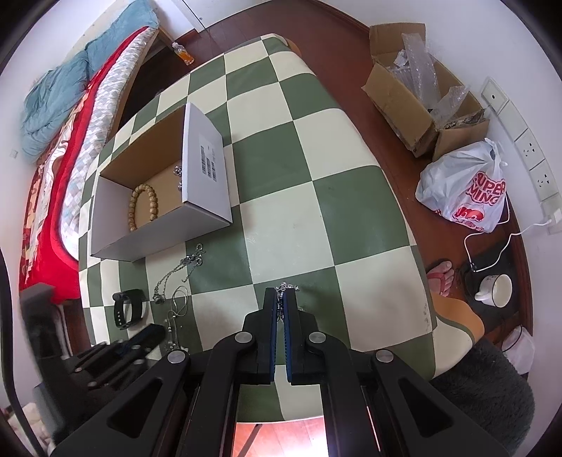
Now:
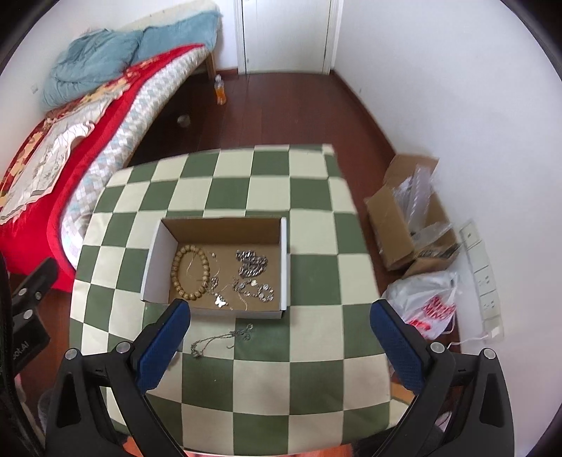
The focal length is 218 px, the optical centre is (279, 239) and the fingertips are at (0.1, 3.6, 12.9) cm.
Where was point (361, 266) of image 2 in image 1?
[331, 122]
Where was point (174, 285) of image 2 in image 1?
[131, 229]
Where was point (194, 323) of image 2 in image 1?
[151, 263]
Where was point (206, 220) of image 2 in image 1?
[129, 150]
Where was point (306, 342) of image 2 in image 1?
[270, 249]
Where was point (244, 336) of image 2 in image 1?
[196, 262]
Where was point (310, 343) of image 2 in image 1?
[276, 249]
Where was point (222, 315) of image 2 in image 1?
[169, 243]
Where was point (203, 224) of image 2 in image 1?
[131, 155]
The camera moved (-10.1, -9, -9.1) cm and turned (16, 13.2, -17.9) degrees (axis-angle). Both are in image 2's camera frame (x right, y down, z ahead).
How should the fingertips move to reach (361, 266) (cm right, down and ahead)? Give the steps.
In image 1: (331, 122)
Lens distortion: significant, but it mostly cancels in the depth
Without the rotation = (331, 122) rotated by (-16, -13.2, 17.9) degrees = (298, 205)
Shift in x = 298 − 361 = -63 px
Pixels from centre = 298 − 279 = 19 px
Depth = (focal length × move right − pixels from centre × move ahead) / shift = (218 × (-10.1) − 19 × (-9.1)) / (-63) = (-2201.8 − (-172.9)) / (-63) = -2028.9 / (-63) = 32.2 cm
Right of the camera ≈ 12.9 cm
Down from the camera ≈ 4.2 cm
From the fingertips = (right, down, depth) − fingertips = (12.9, 4.2, 32.2) − (0.1, 3.6, 12.9) = (12.8, 0.6, 19.3) cm
Between the fingers? no
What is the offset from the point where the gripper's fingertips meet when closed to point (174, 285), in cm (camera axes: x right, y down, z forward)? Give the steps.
In image 1: (131, 229)
Lens distortion: too large to triangulate
Depth ≈ 29.7 cm
Right of the camera ≈ -15.9 cm
Down from the camera ≈ 7.0 cm
From the fingertips = (right, down, depth) − fingertips = (-15.9, 7.0, 29.7) − (0.1, 3.6, 12.9) = (-16.0, 3.4, 16.8) cm
Between the fingers? no
